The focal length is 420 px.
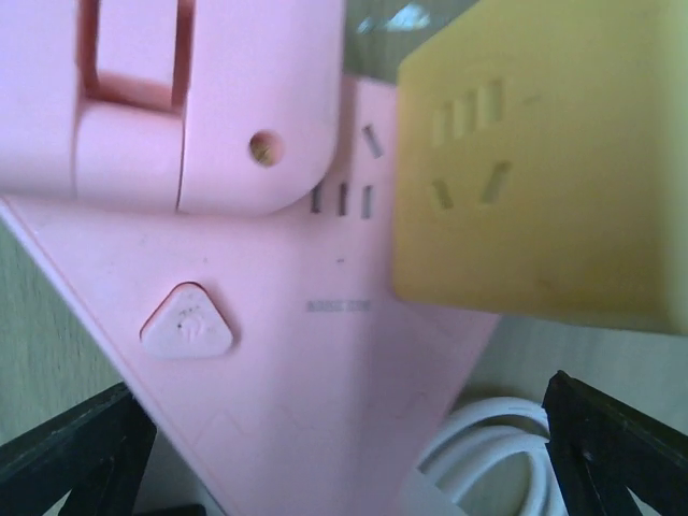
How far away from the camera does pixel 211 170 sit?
6.8cm

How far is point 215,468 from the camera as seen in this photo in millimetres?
83

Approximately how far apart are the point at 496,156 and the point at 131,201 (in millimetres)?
61

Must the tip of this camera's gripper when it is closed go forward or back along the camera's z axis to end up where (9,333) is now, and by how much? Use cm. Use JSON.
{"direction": "forward", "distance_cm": 2.5}

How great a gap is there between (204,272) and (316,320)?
0.083ft

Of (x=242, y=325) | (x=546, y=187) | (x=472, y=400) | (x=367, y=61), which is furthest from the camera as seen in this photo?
(x=472, y=400)

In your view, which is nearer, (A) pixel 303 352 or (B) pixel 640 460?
(B) pixel 640 460

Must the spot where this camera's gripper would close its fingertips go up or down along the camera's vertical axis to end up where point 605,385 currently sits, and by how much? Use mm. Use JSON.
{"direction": "down", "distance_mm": 28}

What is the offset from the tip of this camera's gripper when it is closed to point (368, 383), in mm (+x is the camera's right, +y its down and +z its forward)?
(5, -5, 1)

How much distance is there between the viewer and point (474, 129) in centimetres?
7.4

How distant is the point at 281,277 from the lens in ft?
0.28

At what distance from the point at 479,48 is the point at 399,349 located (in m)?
0.07

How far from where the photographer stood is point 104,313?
0.07 m

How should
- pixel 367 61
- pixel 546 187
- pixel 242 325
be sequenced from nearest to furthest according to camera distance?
pixel 546 187 < pixel 242 325 < pixel 367 61

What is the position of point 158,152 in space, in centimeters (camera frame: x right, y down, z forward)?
(-2.9, -1.7, 6.5)

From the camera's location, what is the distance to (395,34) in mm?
129

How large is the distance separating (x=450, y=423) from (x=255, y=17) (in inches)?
5.87

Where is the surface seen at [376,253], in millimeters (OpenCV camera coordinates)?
(7, -1, 96)

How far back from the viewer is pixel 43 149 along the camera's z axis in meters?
0.06

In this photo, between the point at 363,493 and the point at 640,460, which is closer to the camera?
the point at 640,460

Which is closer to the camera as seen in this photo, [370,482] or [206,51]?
[206,51]

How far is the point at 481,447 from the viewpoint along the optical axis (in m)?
0.19

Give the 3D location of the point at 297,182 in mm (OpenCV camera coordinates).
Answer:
(-9, -14, 75)

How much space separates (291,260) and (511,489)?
0.611 ft

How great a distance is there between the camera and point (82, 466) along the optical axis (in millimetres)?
72

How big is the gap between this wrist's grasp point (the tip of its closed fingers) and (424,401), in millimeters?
20

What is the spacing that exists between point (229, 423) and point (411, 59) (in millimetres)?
86
